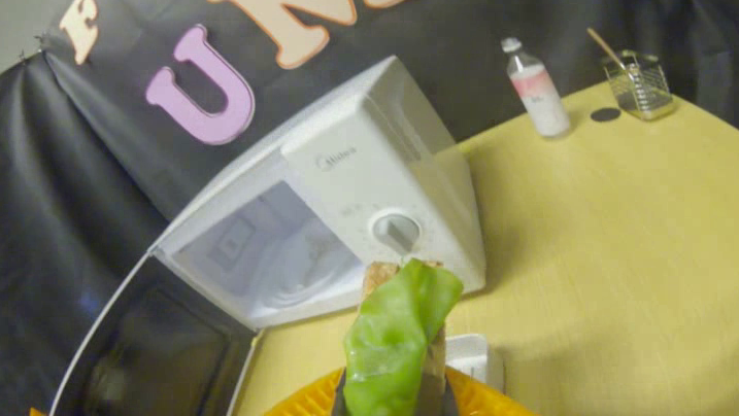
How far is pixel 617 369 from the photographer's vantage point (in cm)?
16.3

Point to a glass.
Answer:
(640, 84)

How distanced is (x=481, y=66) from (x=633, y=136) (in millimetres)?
293

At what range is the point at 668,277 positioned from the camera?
185mm

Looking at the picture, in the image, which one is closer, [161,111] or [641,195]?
[641,195]

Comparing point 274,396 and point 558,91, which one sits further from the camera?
point 558,91

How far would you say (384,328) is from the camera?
9.9cm

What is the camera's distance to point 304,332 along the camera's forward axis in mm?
433

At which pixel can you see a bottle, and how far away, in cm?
(537, 91), 39.6 cm

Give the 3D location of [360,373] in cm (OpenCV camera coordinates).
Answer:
(-0.4, 5.8, 9.1)

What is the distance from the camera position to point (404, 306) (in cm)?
10.3

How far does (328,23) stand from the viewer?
504mm

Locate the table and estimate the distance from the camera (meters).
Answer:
[656, 268], 0.200 meters

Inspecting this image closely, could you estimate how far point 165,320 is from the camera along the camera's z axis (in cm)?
37.0

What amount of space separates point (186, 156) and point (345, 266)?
23.46 inches

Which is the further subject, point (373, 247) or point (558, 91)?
point (558, 91)

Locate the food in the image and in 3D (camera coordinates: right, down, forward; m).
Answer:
[388, 371], at (0.005, 0.056, 0.090)

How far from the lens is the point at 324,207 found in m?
0.277

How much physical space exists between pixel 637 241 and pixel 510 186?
8.09 inches

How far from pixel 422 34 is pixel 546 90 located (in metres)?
0.241

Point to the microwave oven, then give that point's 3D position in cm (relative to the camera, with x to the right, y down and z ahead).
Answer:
(346, 185), at (-1.8, -2.0, 25.9)

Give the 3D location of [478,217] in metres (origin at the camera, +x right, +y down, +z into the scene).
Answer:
(0.141, 0.013, 0.412)
